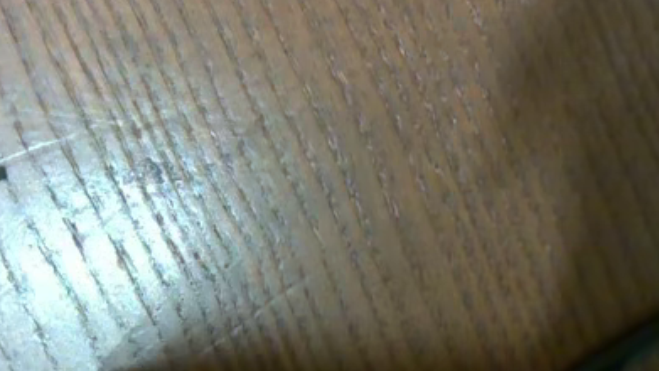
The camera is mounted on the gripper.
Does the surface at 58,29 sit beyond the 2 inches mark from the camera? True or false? True.
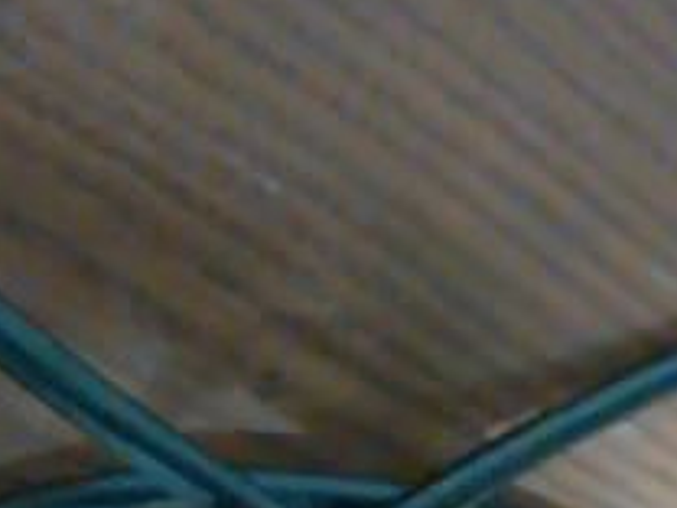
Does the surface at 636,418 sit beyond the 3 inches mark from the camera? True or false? True.
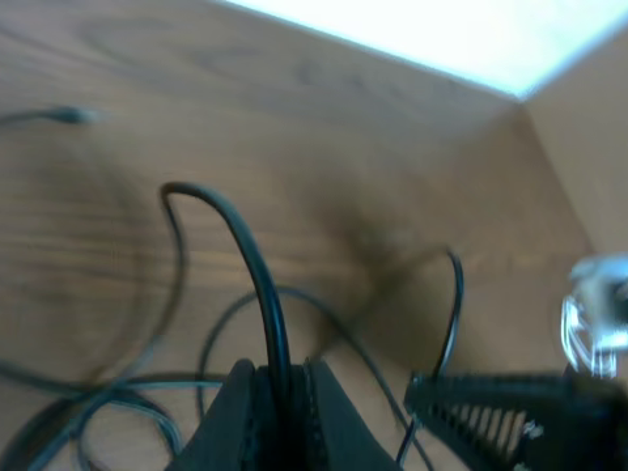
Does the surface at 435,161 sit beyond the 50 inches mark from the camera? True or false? False.
